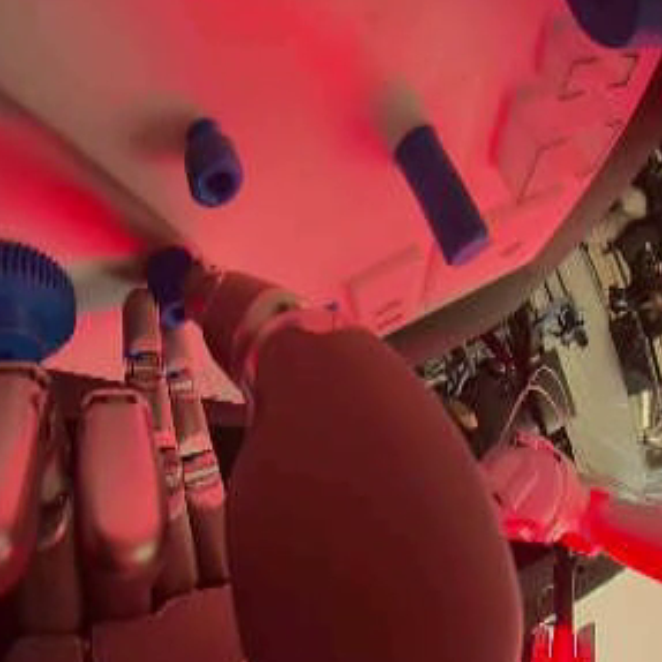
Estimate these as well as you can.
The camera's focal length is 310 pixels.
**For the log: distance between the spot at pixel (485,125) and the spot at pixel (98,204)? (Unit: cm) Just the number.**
15.9

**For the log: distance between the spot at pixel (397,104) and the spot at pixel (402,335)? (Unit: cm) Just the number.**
31.8

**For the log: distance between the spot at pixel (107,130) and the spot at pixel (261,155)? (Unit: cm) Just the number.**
4.7

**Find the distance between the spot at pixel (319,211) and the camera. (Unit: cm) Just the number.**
13.5

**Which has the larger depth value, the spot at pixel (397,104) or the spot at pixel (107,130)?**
spot at pixel (397,104)

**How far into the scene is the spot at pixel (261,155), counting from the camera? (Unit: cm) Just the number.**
9.5

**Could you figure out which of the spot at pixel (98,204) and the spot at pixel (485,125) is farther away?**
spot at pixel (485,125)

